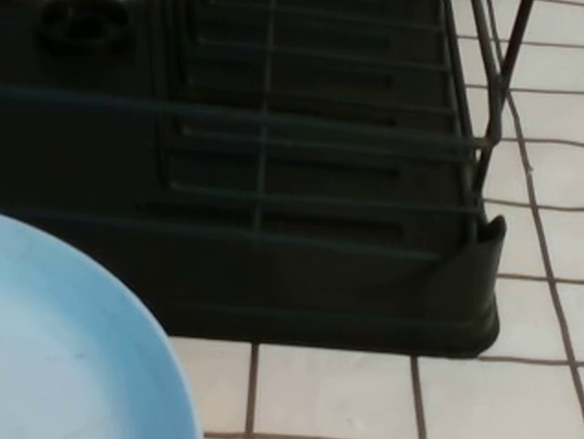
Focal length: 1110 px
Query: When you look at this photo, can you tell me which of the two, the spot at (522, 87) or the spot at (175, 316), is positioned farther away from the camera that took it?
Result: The spot at (522, 87)
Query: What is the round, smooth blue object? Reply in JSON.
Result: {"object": "plate"}
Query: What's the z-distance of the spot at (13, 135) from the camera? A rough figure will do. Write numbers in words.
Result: Three hundred eighty-two millimetres
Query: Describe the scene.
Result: A black dish rack with a wire frame and a solid tray sits on a white tiled surface with dark grout lines. Part of a light blue plate shows at the lower left. The rack looks empty in the part that's visible.
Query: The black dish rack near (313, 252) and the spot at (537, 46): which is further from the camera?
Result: The spot at (537, 46)
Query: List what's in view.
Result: A black dish rack, a light blue plate and a white tiled surface are in view.
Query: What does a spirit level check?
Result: It checks whether a surface is perfectly horizontal or vertical.
